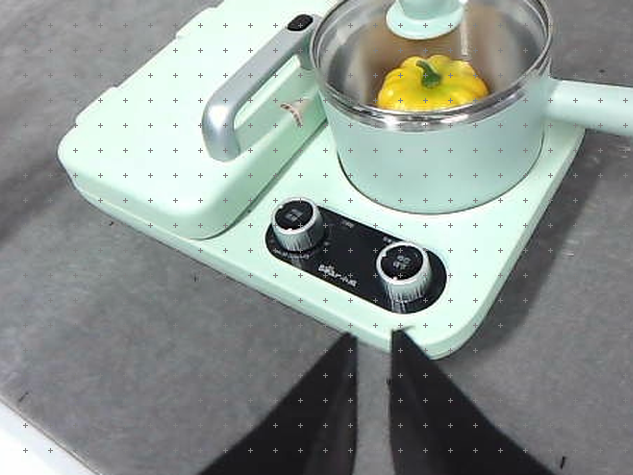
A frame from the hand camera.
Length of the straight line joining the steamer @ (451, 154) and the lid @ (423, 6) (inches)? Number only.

3.6

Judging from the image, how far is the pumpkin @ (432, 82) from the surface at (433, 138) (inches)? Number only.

3.0

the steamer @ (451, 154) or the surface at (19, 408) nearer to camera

steamer @ (451, 154)

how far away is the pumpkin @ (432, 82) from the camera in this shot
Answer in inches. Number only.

17.0

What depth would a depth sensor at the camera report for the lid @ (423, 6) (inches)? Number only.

14.9

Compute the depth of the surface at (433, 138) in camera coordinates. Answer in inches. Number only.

14.7

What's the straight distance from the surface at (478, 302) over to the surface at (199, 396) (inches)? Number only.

8.0

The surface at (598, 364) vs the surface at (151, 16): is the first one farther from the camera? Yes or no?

no

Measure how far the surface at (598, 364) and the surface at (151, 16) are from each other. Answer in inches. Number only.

25.2

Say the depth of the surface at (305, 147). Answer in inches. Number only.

19.7

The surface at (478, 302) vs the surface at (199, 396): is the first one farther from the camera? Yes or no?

no

